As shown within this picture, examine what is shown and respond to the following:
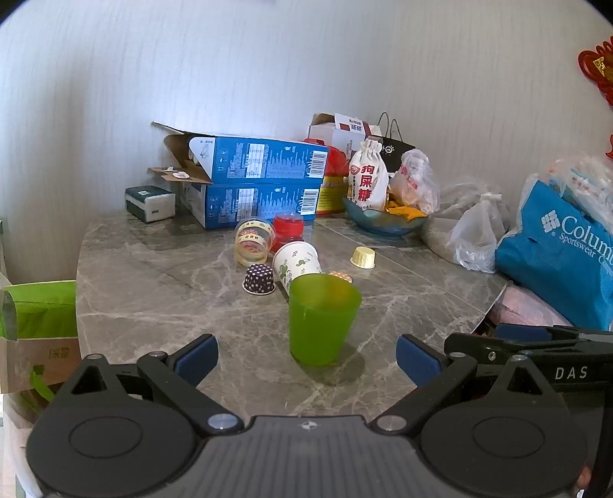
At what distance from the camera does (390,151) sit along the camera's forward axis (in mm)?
1011

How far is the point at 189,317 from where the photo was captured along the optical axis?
344 millimetres

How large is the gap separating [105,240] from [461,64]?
4.309 ft

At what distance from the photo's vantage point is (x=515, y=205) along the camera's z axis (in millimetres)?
786

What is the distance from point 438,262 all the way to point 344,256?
24.8 centimetres

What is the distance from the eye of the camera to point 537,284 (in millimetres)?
538

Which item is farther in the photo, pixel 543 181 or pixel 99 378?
pixel 543 181

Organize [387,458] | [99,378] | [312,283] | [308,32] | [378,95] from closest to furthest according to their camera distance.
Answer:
1. [387,458]
2. [99,378]
3. [312,283]
4. [308,32]
5. [378,95]

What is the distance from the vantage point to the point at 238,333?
335 millimetres

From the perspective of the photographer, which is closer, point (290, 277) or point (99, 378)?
point (99, 378)

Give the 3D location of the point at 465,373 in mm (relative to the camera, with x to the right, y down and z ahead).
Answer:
(52, 33, 79)

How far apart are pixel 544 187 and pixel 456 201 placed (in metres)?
0.287

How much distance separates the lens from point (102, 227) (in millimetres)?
548

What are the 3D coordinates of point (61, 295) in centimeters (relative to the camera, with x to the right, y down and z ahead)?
(-43.1, 3.8, 36.5)

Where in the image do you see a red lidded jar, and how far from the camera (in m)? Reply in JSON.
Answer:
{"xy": [287, 229], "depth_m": 0.522}

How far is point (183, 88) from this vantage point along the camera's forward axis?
2.031 ft

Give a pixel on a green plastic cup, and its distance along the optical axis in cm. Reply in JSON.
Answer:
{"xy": [322, 318], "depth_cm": 26.5}

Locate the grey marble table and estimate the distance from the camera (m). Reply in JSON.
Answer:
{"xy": [161, 290], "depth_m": 0.383}

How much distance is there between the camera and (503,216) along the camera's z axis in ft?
2.334

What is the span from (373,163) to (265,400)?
2.067 feet
